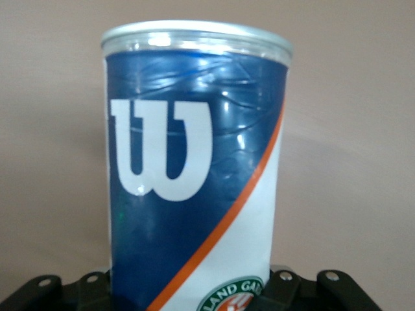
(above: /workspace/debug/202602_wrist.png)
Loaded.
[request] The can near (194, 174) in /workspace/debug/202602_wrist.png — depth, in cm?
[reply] 8.1
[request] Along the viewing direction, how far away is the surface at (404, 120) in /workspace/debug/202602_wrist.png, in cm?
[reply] 25.5
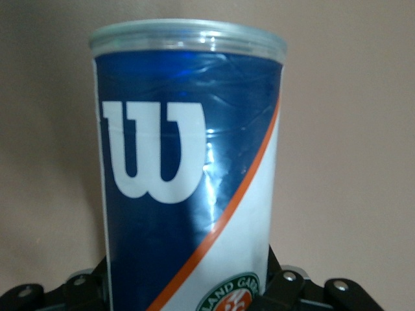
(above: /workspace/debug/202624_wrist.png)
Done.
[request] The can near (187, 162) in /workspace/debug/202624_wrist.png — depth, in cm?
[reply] 8.1
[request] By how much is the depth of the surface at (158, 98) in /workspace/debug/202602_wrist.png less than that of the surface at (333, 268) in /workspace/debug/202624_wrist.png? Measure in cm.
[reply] 16.8
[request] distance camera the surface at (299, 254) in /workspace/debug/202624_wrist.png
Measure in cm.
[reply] 23.4
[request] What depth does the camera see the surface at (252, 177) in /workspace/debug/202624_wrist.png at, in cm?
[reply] 8.9
